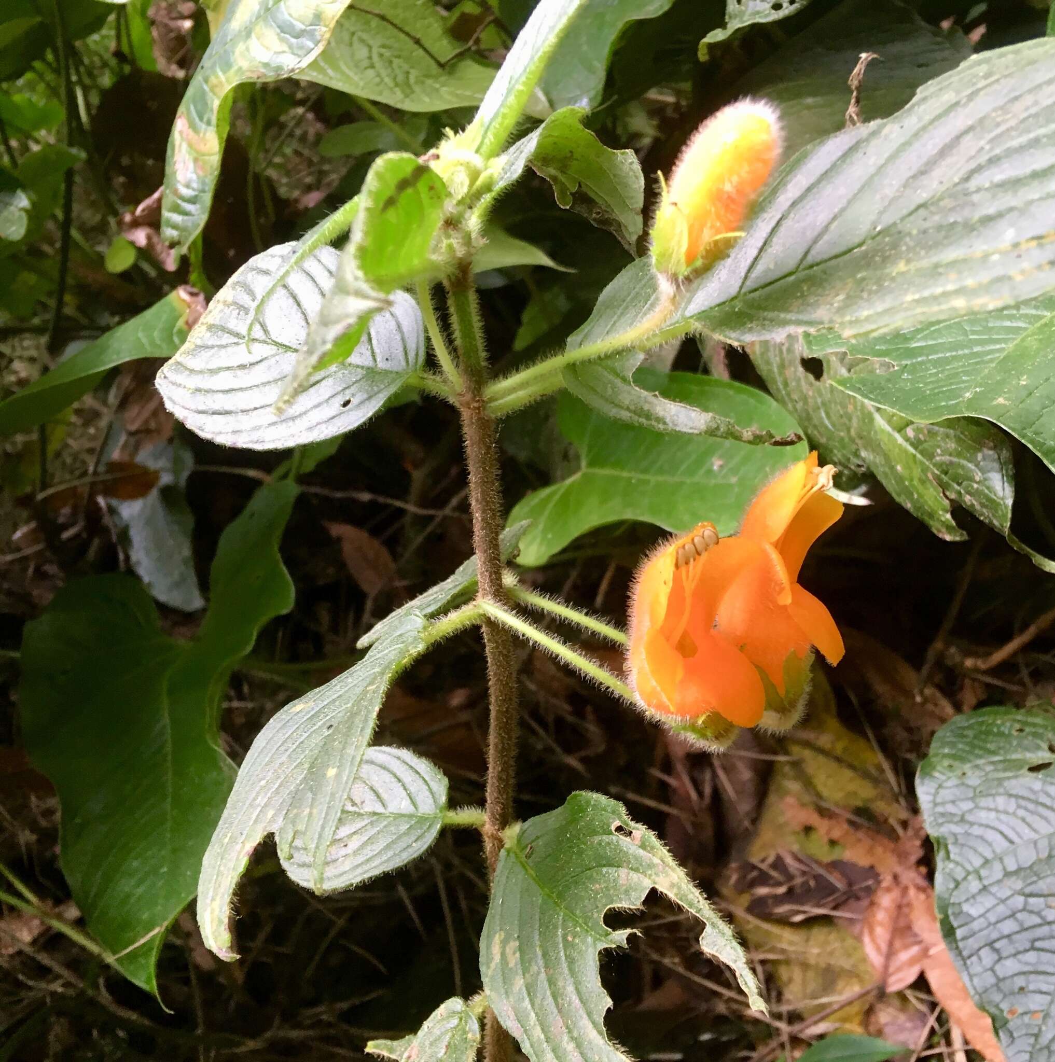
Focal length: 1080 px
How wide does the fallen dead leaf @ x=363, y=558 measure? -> ~1.0 cm
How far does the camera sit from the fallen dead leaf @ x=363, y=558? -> ~26.5 cm
